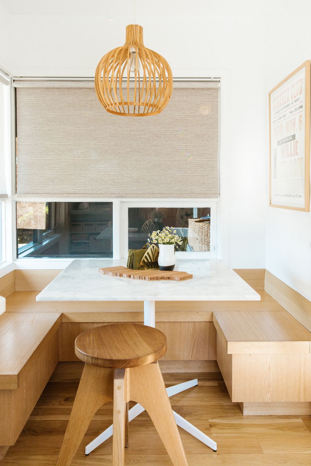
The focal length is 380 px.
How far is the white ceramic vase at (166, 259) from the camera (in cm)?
217.4
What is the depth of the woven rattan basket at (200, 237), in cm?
315.2
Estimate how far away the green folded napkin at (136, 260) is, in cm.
225.8
